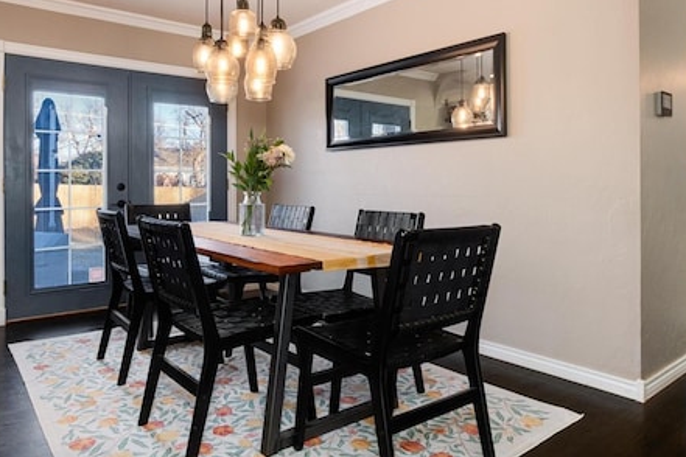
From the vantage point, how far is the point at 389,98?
3.67 metres

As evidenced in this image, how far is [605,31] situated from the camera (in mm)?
2522

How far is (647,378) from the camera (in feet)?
8.49

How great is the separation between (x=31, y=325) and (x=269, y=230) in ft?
6.80

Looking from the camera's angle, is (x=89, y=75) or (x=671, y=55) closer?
(x=671, y=55)

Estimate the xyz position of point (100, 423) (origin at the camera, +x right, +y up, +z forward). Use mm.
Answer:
(-1037, -827, 2192)

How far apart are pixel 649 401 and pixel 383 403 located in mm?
1655

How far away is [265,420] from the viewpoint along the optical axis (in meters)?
1.96

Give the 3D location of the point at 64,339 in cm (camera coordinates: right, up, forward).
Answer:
(-183, -72, 333)

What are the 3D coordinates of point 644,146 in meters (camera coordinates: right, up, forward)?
(1.47, 0.40, 2.49)

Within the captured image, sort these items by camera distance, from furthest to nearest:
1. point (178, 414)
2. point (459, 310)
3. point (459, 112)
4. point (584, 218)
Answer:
point (459, 112), point (584, 218), point (178, 414), point (459, 310)

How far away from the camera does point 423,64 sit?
3.40m

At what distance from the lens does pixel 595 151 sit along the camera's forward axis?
2617mm

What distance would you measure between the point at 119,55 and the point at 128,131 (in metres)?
0.64

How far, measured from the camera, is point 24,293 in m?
3.79

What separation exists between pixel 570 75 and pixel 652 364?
153cm

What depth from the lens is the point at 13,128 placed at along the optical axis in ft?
12.0

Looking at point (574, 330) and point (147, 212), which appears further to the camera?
point (147, 212)

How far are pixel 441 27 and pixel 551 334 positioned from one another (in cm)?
203

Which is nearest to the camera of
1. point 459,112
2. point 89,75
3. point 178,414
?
point 178,414

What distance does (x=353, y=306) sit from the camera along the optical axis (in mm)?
2440

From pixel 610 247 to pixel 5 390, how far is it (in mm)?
3101

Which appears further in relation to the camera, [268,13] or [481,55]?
[268,13]
